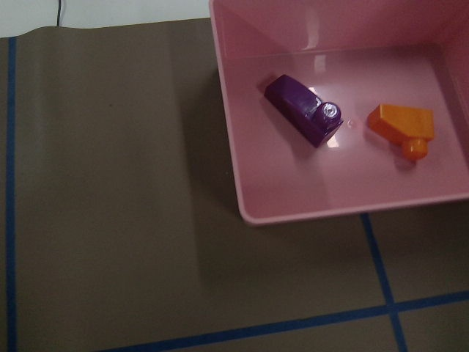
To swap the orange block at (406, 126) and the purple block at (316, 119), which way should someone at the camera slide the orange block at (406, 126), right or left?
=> left
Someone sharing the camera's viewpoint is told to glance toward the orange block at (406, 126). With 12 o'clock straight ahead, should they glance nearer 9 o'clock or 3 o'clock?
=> 3 o'clock
